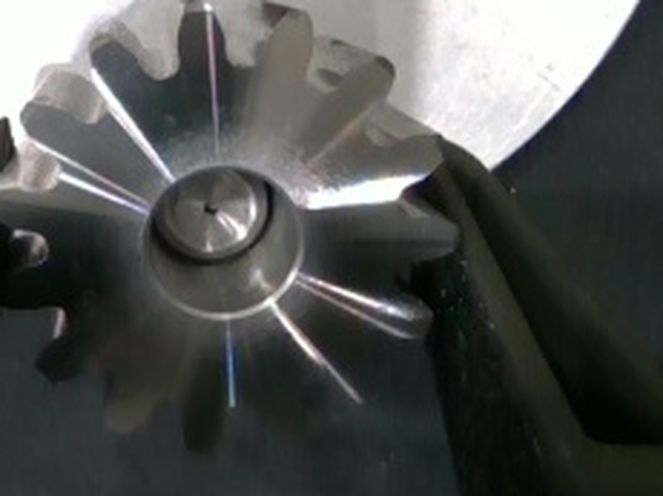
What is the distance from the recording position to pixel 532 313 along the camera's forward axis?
99 mm

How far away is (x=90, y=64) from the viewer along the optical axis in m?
0.096

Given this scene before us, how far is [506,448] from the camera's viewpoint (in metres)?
0.093

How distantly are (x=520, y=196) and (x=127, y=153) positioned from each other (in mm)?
82

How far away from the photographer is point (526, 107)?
0.145 metres

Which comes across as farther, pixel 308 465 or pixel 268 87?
pixel 308 465

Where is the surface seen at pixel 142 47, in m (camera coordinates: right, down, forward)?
(-0.021, -0.022, 0.099)

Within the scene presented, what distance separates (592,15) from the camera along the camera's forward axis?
14.3 cm

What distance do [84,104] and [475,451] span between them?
0.176 ft

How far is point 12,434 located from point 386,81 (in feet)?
0.305

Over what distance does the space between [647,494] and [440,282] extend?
0.034m

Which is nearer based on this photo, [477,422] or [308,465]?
[477,422]

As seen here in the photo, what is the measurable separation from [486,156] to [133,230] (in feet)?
0.214

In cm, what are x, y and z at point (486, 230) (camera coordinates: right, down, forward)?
(1.6, -0.2, 10.6)

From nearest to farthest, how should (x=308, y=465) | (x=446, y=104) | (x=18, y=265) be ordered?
(x=18, y=265), (x=446, y=104), (x=308, y=465)

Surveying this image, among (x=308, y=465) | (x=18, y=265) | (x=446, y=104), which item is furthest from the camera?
(x=308, y=465)

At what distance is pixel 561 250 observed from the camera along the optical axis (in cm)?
16.4

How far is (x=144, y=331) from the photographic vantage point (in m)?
0.100

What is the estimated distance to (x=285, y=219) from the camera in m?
0.102

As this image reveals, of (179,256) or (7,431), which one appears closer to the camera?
(179,256)

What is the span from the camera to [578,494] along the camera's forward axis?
81 mm

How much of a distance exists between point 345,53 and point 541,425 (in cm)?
4.5

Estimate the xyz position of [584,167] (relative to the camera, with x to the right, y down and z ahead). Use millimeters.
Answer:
(39, -13, 161)
